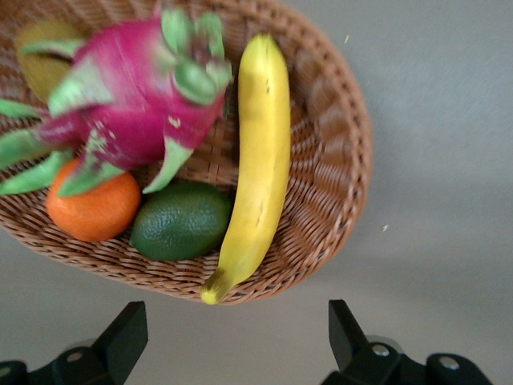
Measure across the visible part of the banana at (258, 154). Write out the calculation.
Real size ≈ 17.7 cm
Endpoints: (236, 284), (277, 46)
Apparent size = √((277 - 236)² + (284 - 46)²) = 242 px
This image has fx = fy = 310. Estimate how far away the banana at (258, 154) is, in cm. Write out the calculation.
Depth = focal length × real size / apparent size = 310 × 17.7 / 242 = 22.7 cm
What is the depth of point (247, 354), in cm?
35.3
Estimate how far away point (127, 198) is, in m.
0.249
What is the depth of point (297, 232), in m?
0.273
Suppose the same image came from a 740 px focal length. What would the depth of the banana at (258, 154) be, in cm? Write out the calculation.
Depth = focal length × real size / apparent size = 740 × 17.7 / 242 = 54.1 cm
